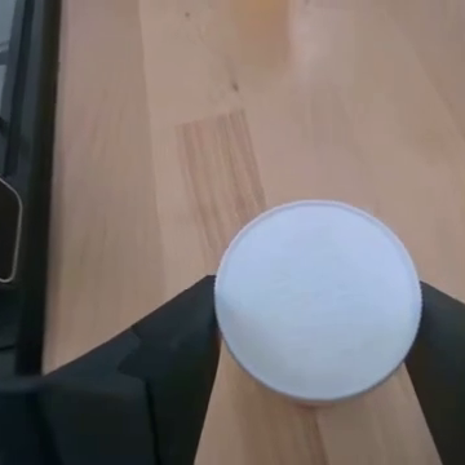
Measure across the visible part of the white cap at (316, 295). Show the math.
True size ≈ 5.2 cm
Edges: (294, 204), (342, 398)
Size in pixels = √((342 − 294)² + (398 − 204)²) = 200 px
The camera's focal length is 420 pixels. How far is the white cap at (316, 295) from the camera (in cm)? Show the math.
Distance = focal length × true size ÷ size in pixels = 420 × 5.2 ÷ 200 = 10.9 cm
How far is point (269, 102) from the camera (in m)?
0.206
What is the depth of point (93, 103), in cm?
21.5
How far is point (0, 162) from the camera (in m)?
0.191
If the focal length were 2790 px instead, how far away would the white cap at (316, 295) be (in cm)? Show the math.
Distance = focal length × true size ÷ size in pixels = 2790 × 5.2 ÷ 200 = 72.5 cm
